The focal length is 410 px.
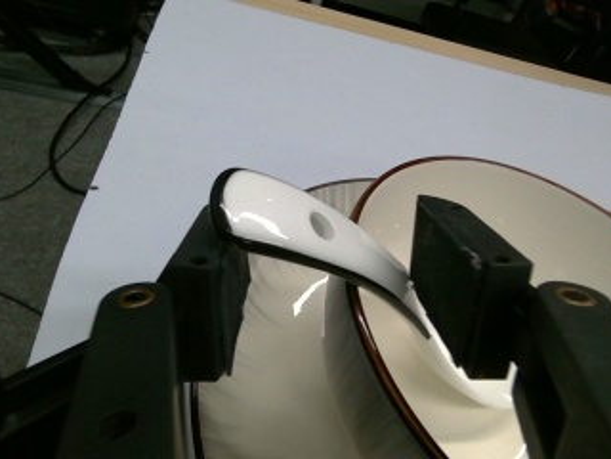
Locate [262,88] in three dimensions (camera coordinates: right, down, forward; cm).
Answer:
(-2.7, -8.9, 26.1)

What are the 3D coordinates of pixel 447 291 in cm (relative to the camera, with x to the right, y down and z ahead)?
(2.9, 1.3, 8.4)

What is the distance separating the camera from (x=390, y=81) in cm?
30.8

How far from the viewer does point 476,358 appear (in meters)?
0.079

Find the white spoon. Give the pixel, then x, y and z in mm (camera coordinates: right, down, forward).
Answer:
[312,245], at (1, 3, 73)

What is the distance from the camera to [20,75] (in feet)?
3.792

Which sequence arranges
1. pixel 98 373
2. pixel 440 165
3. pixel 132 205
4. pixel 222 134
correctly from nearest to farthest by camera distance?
pixel 98 373 < pixel 440 165 < pixel 132 205 < pixel 222 134

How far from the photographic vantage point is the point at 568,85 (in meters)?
0.480

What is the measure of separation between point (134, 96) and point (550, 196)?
0.207 meters

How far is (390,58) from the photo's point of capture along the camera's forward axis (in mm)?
331

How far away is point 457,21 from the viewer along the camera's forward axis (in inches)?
44.90

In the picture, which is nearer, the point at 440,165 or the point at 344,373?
the point at 344,373

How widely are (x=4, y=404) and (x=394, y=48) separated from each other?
35.4cm

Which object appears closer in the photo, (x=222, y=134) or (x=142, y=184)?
(x=142, y=184)

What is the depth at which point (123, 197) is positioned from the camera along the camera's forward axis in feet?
0.592

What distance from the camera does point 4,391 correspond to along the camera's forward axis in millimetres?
60

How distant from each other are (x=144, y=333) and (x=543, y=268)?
0.134 m

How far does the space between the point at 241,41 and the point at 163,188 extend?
6.05 inches
